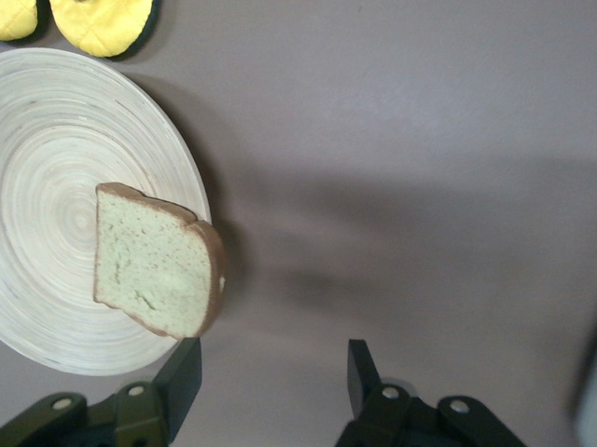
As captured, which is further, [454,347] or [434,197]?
[454,347]

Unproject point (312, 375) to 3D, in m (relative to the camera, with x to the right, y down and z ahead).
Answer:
(0.011, 0.146, 0.348)

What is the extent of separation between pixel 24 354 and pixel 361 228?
1.228 ft

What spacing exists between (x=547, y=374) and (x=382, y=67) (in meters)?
0.292

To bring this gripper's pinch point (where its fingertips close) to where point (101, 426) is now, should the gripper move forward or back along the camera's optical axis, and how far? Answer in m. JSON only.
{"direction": "back", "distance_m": 0.061}

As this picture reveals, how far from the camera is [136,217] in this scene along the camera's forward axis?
30.4cm

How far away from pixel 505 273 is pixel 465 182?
0.083 meters

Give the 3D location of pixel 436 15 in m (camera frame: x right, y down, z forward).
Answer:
(0.101, -0.157, 0.267)

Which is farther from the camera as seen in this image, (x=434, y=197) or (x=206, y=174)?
(x=206, y=174)

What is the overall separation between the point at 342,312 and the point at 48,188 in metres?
0.314

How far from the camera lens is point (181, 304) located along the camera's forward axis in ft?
0.967

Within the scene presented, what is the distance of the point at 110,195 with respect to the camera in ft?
1.029

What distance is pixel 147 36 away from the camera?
0.314 metres

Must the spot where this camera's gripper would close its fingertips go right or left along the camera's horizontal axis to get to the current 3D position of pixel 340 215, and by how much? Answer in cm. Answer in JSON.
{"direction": "right", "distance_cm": 4.5}

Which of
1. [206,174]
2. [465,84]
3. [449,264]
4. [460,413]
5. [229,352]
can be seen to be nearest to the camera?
[460,413]

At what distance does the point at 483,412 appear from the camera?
0.336ft

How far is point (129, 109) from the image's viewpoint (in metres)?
0.295

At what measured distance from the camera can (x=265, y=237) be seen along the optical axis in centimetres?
33.0

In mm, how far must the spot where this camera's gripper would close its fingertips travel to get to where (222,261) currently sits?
135

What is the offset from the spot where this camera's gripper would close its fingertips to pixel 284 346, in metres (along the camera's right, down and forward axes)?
(-0.005, 0.058, 0.184)

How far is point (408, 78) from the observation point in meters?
0.280

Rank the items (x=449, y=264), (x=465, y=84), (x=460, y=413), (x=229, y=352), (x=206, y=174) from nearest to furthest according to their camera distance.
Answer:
(x=460, y=413) → (x=465, y=84) → (x=449, y=264) → (x=206, y=174) → (x=229, y=352)

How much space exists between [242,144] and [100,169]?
0.460 feet

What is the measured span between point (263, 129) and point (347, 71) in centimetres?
8.4

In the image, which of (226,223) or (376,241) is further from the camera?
(226,223)

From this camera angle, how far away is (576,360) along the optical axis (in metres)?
0.298

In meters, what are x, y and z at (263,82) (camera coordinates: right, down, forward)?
(-0.031, -0.120, 0.302)
